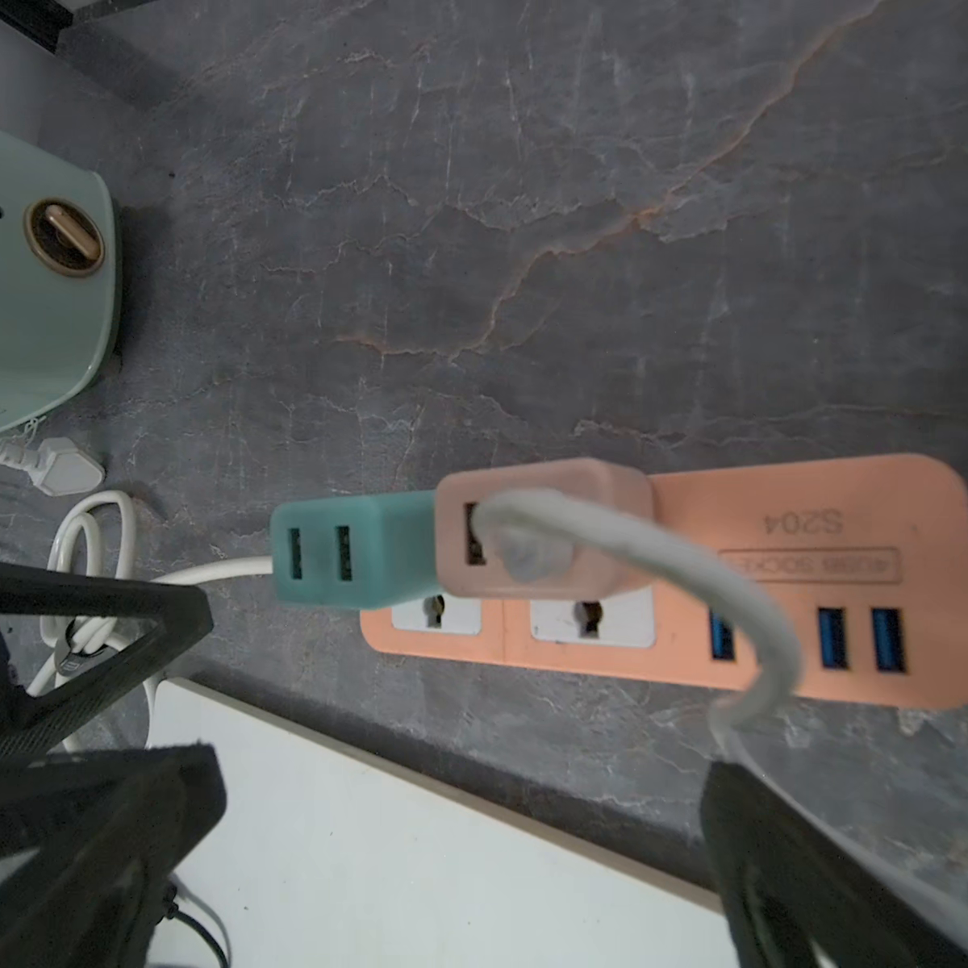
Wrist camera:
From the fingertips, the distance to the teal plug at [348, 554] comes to 5.6 centimeters.
